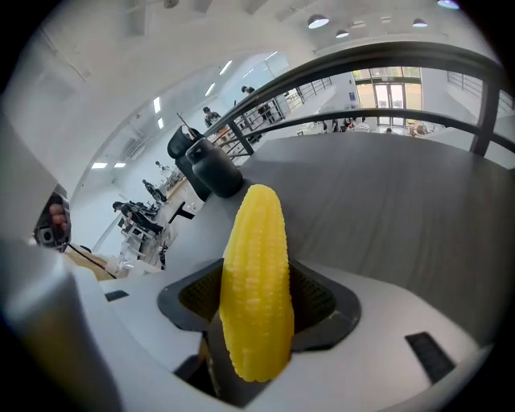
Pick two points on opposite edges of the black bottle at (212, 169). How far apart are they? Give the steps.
Physical size ≈ 10.3 cm
Opposite edges: (201, 180), (228, 156)
Size in pixels = √((228 - 201)² + (180 - 156)²) = 36 px
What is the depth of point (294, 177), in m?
0.266
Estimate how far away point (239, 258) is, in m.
0.079
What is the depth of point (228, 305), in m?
0.066
